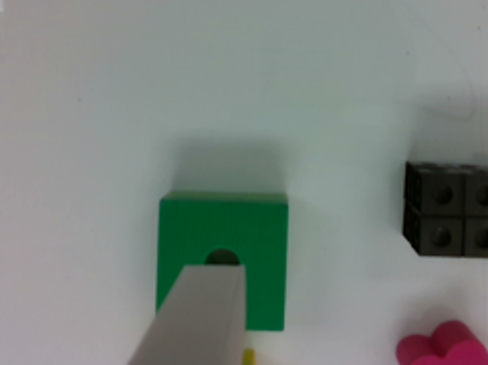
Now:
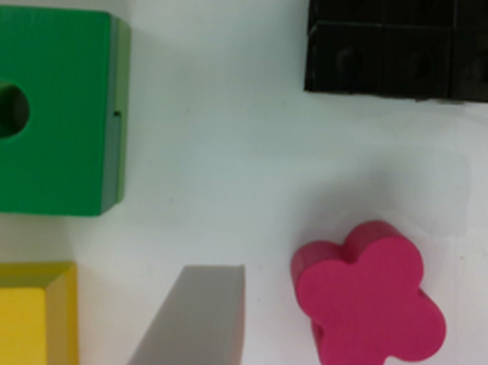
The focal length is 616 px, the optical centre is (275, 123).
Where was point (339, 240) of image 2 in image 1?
[428, 334]
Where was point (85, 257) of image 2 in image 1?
[260, 346]
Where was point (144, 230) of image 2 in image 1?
[298, 329]
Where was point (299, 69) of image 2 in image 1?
[399, 220]
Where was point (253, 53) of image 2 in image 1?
[368, 210]
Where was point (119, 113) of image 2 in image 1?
[286, 257]
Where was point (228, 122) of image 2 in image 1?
[352, 256]
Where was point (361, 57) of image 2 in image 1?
[450, 234]
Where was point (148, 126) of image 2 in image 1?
[299, 259]
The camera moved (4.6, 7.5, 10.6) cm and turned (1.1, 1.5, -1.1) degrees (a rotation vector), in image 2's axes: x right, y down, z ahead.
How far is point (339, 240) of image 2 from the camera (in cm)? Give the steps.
Same point in image 1: (428, 334)
Lens distortion: small
Corrected for the turn = (428, 334) rotated by (-1.1, -1.5, 1.1) degrees = (408, 349)
Shift in y = 349 - 240 = 109 px
Pixels from centre = 349 - 123 = 226 px
Depth = (focal length * move down - pixels from centre * move ahead) / shift = (616 * 7.5 - 226 * 10.6) / 109 = (4620 - 2395.6) / 109 = 2224.4 / 109 = 20.4 cm
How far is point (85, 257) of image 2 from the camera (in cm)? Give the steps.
Same point in image 1: (260, 346)
Lens distortion: small
Corrected for the turn = (260, 346) rotated by (-1.1, -1.5, 1.1) degrees = (239, 359)
Shift in x = 239 - 85 = 154 px
Pixels from centre = 239 - 275 = -36 px
Depth = (focal length * move right - pixels from centre * move ahead) / shift = (616 * 4.6 - (-36) * 10.6) / 154 = (2833.6 - (-381.6)) / 154 = 3215.2 / 154 = 20.9 cm
